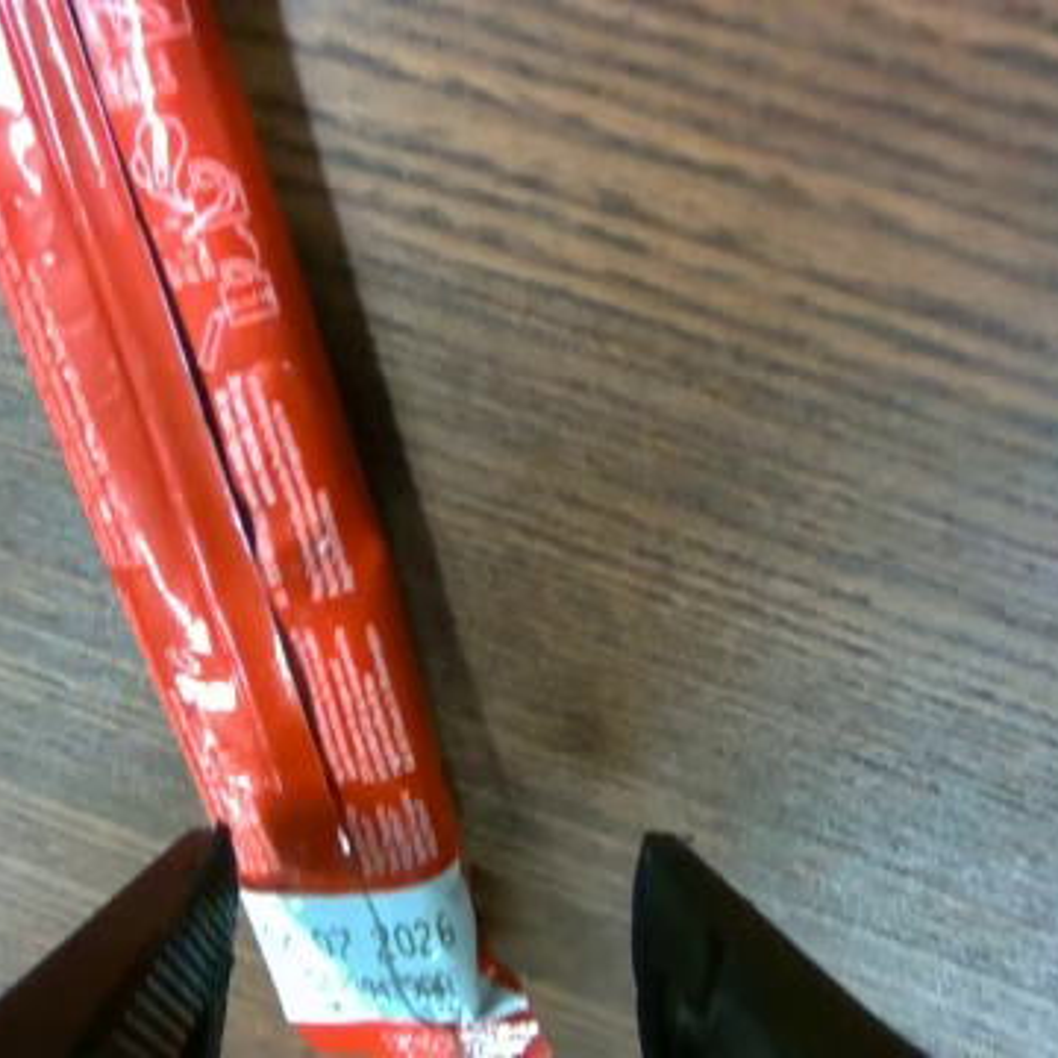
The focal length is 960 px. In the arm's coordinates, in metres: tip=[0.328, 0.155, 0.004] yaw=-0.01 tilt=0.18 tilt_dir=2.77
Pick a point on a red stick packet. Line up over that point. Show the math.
Red stick packet: pixel (83, 101)
Going straight down, the gripper lands at: (436, 853)
Error right in the picture ≈ -0.031 m
Error up in the picture ≈ 0.071 m
Picture right, in the arm's axes = (cos(yaw), sin(yaw)) = (cos(-0.01), sin(-0.01)) = (1.000, -0.010)
Picture up, in the arm's axes = (-sin(yaw), cos(yaw)) = (0.010, 1.000)
Move = error right · picture right + error up · picture up = -0.031 · (1.000, -0.010) + 0.071 · (0.010, 1.000) = (-0.030, 0.071) m
Goal = tip + move = (0.328, 0.155) + (-0.030, 0.071) = (0.298, 0.226) m
Distance to move = √((-0.030)² + 0.071²) = 0.077 m
Already lined up (within 0.02 m)? 0.077 ≥ 0.02, so no
